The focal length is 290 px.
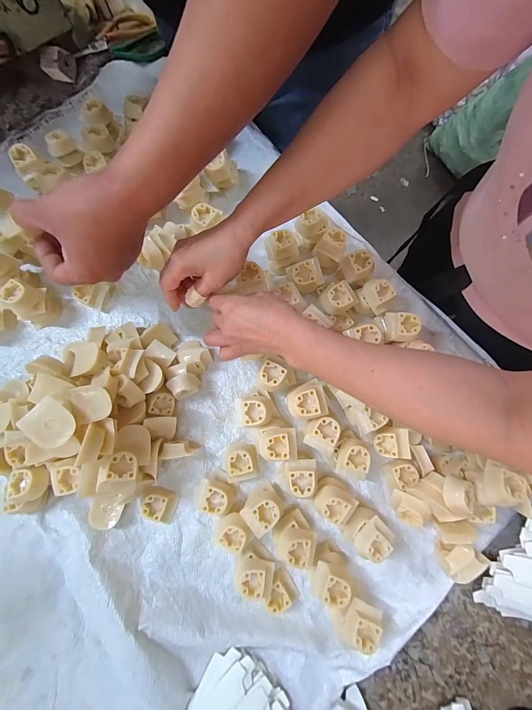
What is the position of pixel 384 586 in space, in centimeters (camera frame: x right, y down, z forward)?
(14.8, 28.9, 35.8)

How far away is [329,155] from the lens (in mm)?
256

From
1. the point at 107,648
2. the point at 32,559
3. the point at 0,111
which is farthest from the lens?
the point at 0,111

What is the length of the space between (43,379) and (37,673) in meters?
0.357

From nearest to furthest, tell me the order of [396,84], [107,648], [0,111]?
[396,84] → [107,648] → [0,111]

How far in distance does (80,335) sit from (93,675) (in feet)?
1.364

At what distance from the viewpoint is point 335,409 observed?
399 millimetres

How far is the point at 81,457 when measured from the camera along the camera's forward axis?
0.936 ft

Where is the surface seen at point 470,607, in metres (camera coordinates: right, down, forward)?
(0.256, 0.316, 0.360)

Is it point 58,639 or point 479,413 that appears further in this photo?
point 58,639

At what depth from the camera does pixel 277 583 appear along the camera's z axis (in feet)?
1.151

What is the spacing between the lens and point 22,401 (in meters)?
0.364

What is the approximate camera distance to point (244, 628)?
1.110 feet

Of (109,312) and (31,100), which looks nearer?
(109,312)

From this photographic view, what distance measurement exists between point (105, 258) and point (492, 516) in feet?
1.711

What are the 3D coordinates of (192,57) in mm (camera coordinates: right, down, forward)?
(-48, -196, 189)

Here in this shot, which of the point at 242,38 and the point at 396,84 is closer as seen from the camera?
the point at 242,38

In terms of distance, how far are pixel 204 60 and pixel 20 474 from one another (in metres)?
0.446

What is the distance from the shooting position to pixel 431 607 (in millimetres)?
344

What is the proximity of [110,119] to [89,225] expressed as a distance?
336 mm

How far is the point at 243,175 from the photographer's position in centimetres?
46.0

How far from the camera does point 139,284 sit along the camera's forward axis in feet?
1.419

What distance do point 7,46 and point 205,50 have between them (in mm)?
491
